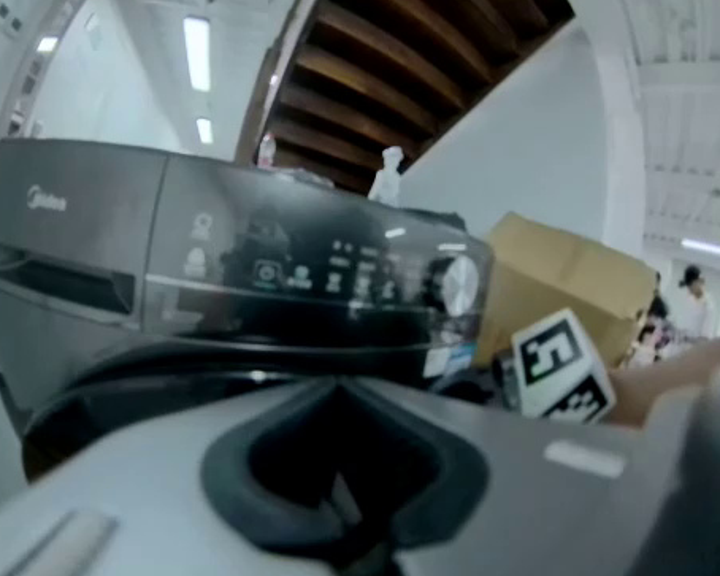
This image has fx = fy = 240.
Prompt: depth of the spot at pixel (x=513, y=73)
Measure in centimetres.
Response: 113.1 centimetres

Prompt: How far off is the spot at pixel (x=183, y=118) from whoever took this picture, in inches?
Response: 101.3 inches

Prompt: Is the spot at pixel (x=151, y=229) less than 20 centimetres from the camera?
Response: Yes

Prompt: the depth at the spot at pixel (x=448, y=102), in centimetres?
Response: 134.9 centimetres

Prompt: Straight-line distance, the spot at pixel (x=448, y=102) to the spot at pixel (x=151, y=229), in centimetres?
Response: 191.4 centimetres

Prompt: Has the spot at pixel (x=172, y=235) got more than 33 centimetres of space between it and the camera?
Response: No

